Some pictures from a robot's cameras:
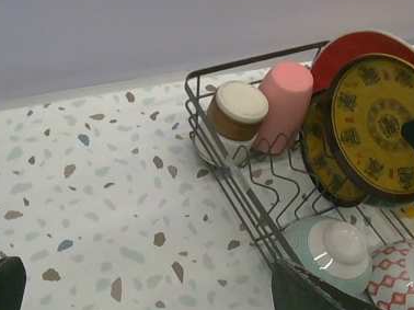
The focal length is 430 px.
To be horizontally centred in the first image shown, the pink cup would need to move left.
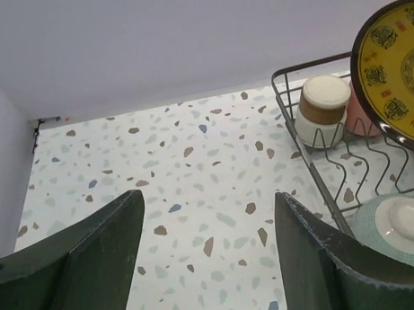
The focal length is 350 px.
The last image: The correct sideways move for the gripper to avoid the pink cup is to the left.
